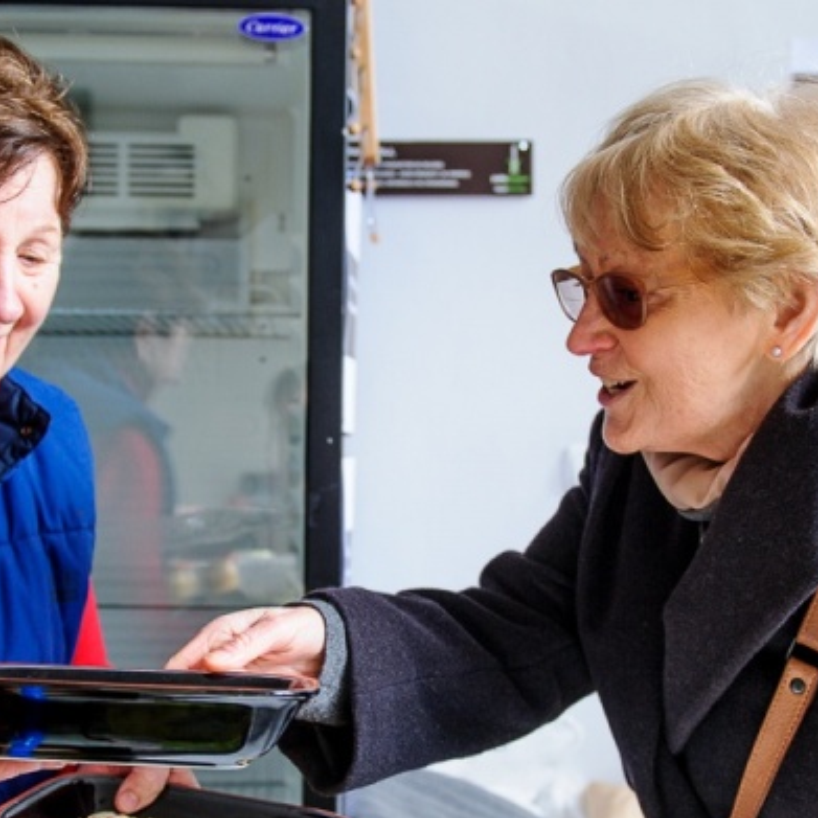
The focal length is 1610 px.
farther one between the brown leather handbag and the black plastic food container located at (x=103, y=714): brown leather handbag
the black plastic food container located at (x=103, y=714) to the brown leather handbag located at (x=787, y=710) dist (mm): 466
